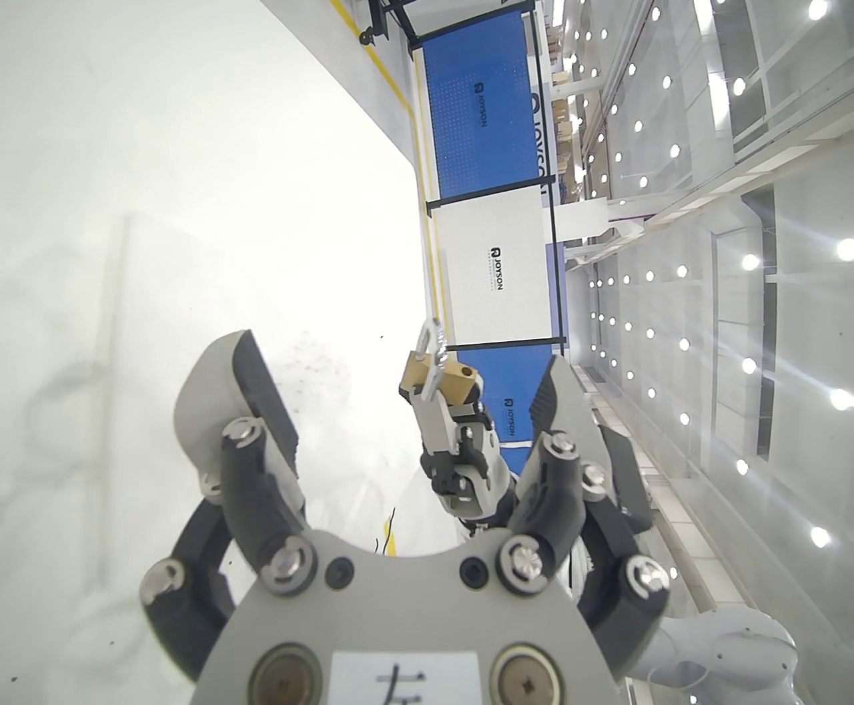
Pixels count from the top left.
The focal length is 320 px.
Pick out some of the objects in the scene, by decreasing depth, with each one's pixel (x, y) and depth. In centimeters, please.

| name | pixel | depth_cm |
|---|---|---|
| blue partition panel | [512, 376] | 285.8 |
| white partition panel | [492, 246] | 270.6 |
| blue partition panel | [479, 82] | 249.7 |

